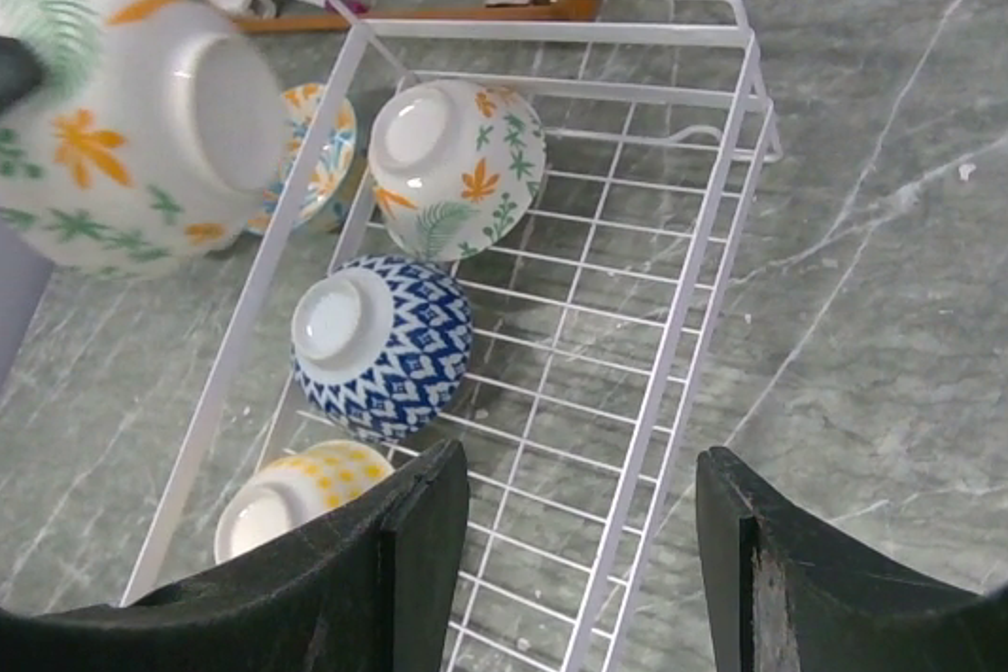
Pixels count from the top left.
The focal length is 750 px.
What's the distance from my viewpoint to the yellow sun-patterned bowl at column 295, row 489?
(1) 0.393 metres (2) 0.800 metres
1
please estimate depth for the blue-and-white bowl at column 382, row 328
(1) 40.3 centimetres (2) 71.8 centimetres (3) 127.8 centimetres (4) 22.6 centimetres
1
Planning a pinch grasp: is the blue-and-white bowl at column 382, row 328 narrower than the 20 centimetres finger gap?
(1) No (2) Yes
2
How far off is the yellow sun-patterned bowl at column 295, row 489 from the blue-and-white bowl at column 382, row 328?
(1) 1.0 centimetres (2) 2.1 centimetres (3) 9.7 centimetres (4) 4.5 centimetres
3
